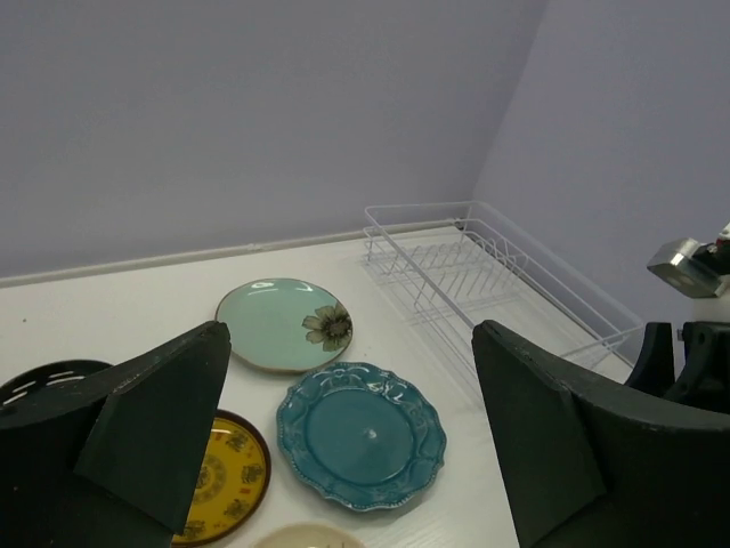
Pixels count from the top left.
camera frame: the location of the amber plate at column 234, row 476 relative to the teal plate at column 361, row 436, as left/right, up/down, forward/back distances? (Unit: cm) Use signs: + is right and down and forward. [-13.2, 1.8, -7.2]
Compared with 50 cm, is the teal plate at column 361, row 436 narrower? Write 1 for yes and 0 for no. 1
